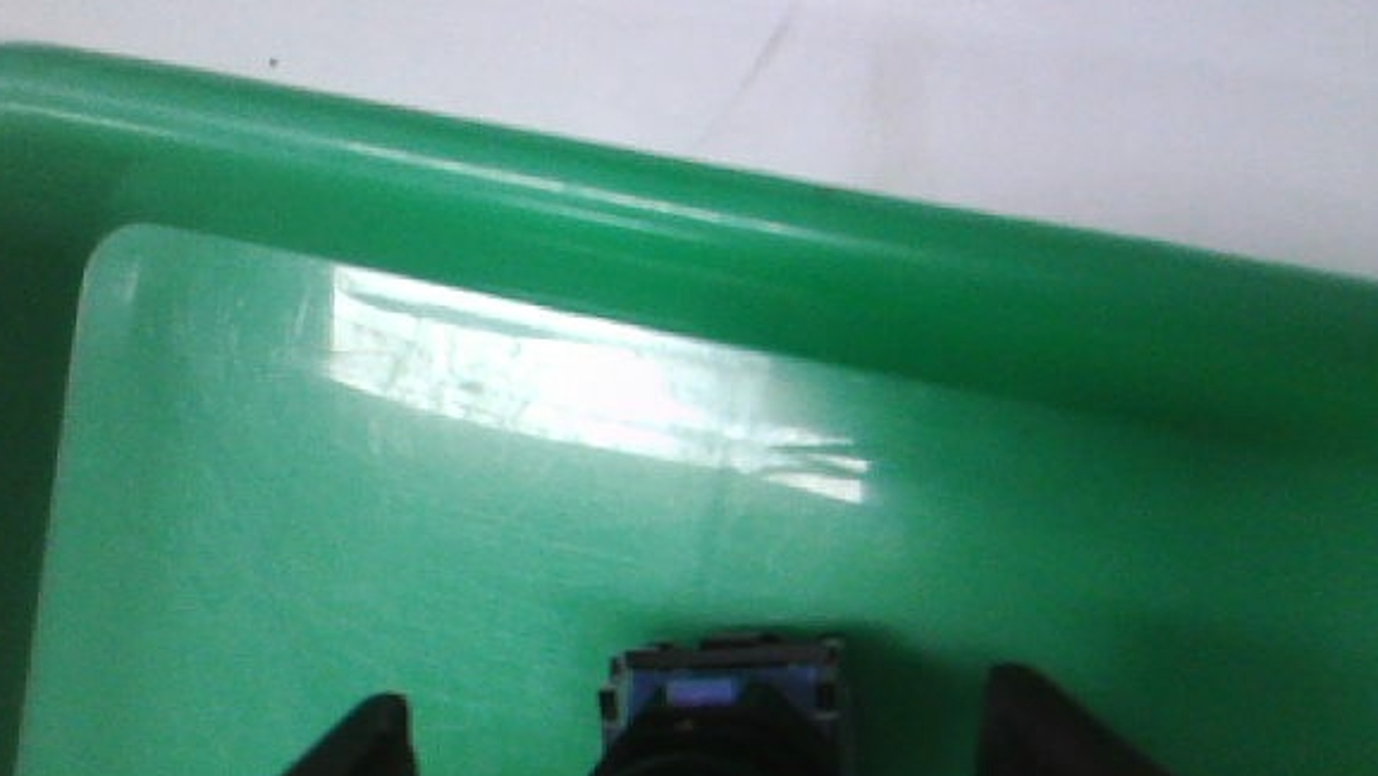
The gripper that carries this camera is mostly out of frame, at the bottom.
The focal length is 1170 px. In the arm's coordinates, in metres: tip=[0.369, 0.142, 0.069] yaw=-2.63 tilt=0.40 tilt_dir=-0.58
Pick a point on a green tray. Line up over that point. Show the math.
Green tray: pixel (440, 411)
Where the gripper would land: (715, 772)
Gap right in the image ≈ -0.051 m
Gap up in the image ≈ 0.039 m
Image right, in the arm's axes = (cos(yaw), sin(yaw)) = (cos(-2.63), sin(-2.63)) = (-0.872, -0.490)
Image up, in the arm's axes = (-sin(yaw), cos(yaw)) = (0.490, -0.872)
Move = gap right * image right + gap up * image up = -0.051 * (-0.872, -0.490) + 0.039 * (0.490, -0.872) = (0.064, -0.009) m
Goal = tip + move = (0.369, 0.142) + (0.064, -0.009) = (0.433, 0.133) m
Distance to move = sqrt(0.064^2 + (-0.009)^2) = 0.065 m
Lined up to begin with (within 0.02 m)? 0.065 >= 0.02, so no
